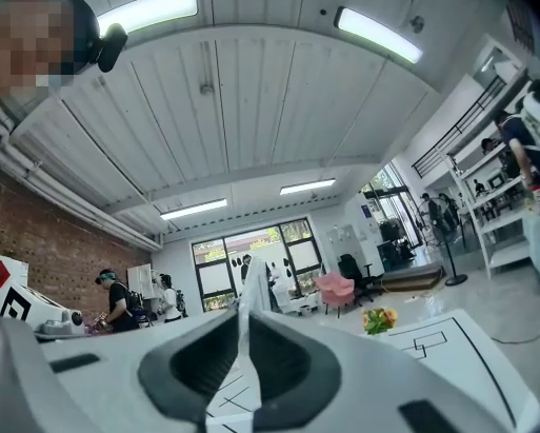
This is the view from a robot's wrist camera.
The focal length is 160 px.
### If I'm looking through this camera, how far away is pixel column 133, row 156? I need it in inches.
60.5 inches

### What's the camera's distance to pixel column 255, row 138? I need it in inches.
82.8 inches

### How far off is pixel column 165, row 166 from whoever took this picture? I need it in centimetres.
192.9 centimetres

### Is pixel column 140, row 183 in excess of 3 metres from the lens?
no

